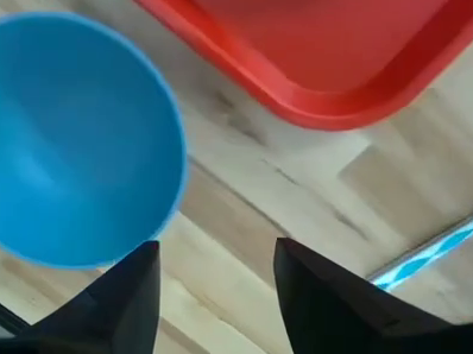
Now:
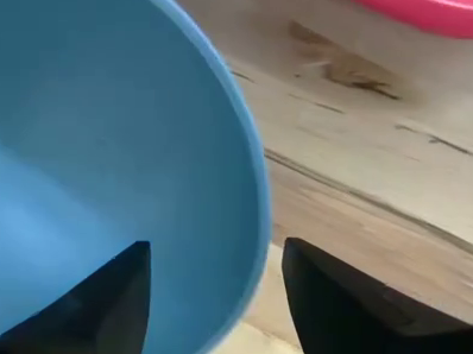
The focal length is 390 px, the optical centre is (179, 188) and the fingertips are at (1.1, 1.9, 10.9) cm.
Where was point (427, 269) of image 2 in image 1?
[265, 244]
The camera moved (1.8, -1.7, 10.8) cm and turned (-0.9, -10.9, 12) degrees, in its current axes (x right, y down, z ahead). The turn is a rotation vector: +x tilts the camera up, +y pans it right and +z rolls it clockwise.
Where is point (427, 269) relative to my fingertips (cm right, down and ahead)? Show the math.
Same point in image 1: (265, 244)
Lens distortion: small
With the camera's turn undone = (265, 244) rotated by (0.9, 10.9, -12) degrees = (357, 213)
Disparity in x = 357 - 427 = -70 px
Pixels from centre = 357 - 179 = 178 px
Depth = (focal length · move right - pixels from centre · move ahead) / disparity = (390 · 1.8 - 178 · 10.8) / (-70) = (702 - 1922.4) / (-70) = -1220.4 / (-70) = 17.4 cm
Right of the camera = (x - centre x) · depth / focal length = (427 - 179) · 17.4 / 390 = 11.1 cm
Down from the camera = (y - centre y) · depth / focal length = (269 - 188) · 17.4 / 390 = 3.6 cm
Offset = (right, down, depth) - fingertips = (11.1, 3.6, 17.4) - (1.1, 1.9, 10.9) = (10.0, 1.7, 6.5) cm
Between the fingers? no
